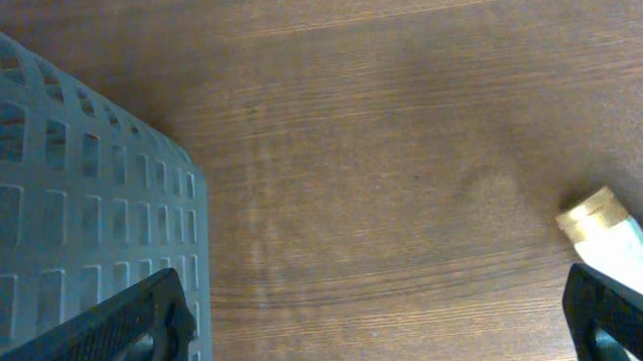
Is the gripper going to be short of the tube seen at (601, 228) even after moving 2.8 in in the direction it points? Yes.
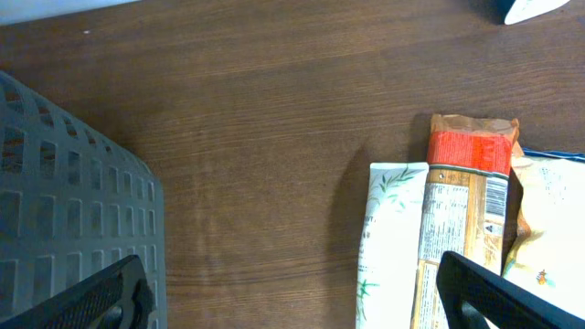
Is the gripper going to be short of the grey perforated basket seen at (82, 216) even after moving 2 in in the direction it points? Yes.
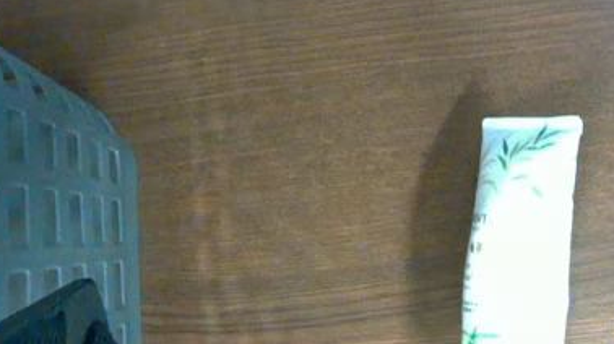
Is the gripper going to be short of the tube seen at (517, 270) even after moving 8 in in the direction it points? No.
